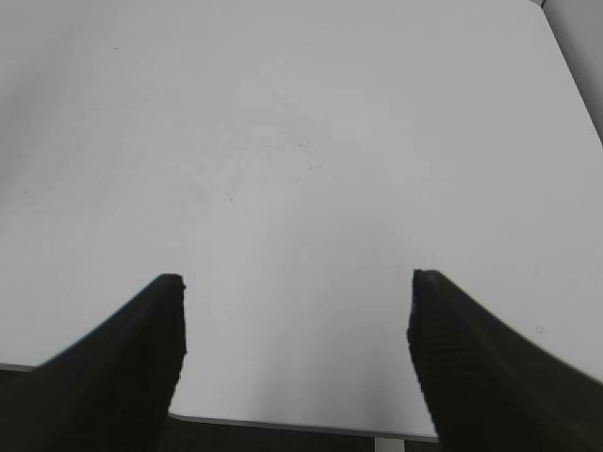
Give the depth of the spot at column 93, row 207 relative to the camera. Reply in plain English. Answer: Roughly 384 millimeters.
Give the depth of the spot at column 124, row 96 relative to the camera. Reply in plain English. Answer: Roughly 459 millimeters.
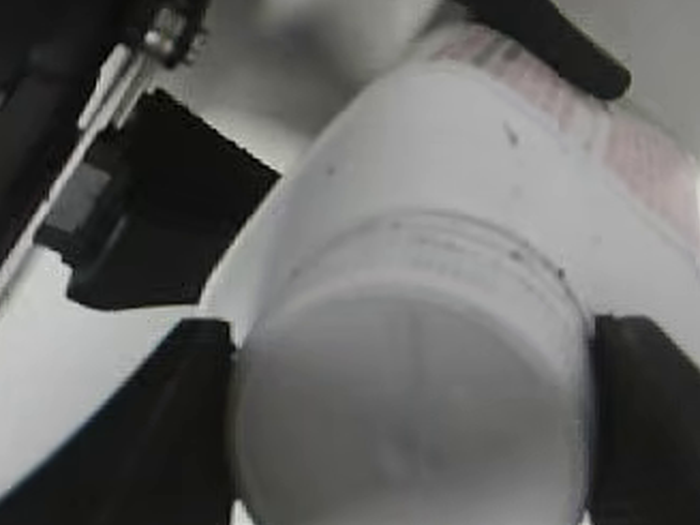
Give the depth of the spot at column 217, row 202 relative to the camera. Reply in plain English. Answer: Roughly 172 millimeters.
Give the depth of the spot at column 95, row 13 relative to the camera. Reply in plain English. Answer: Roughly 130 millimeters.
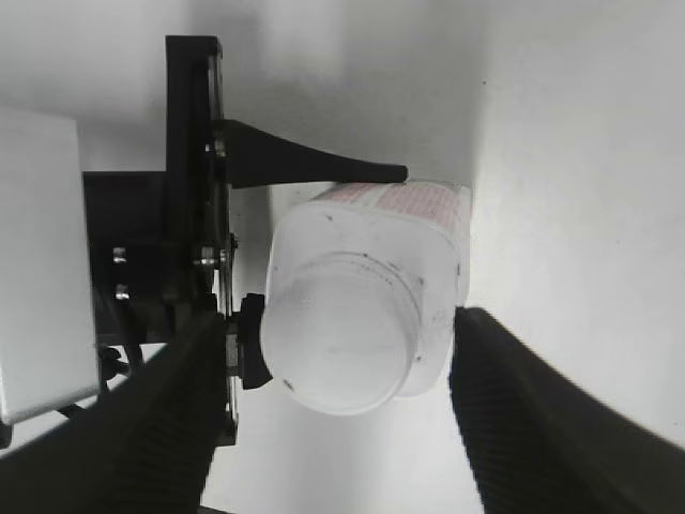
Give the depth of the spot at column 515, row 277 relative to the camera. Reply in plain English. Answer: Roughly 239 millimeters.
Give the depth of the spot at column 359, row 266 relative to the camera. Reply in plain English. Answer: Roughly 123 millimeters.
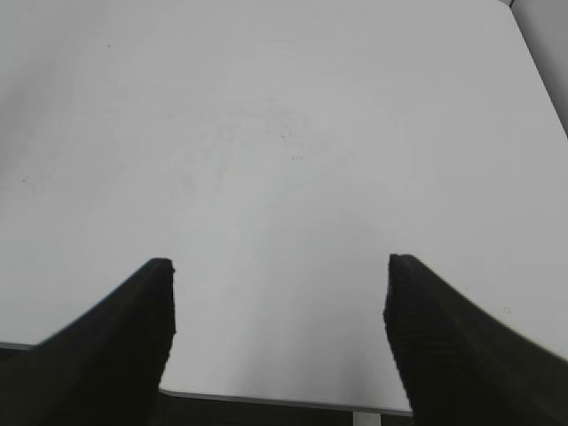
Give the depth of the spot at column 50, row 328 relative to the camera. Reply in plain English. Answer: Roughly 316 millimeters.
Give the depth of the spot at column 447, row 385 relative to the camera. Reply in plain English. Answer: Roughly 84 millimeters.
